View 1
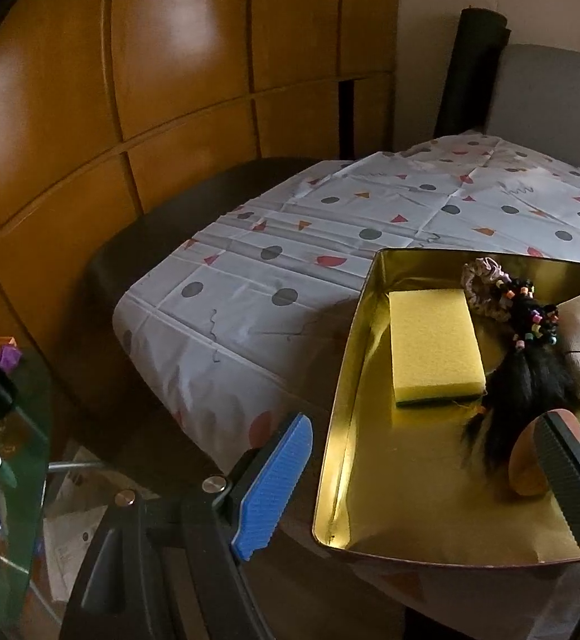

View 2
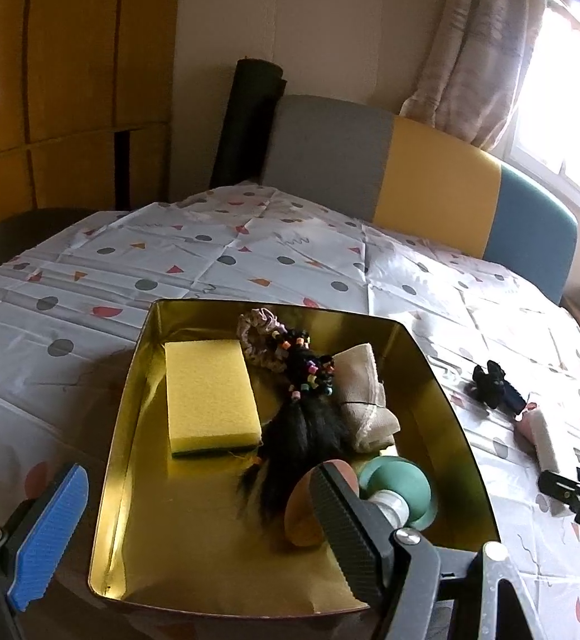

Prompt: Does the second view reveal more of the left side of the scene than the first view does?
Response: No.

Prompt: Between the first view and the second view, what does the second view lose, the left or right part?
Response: Left.

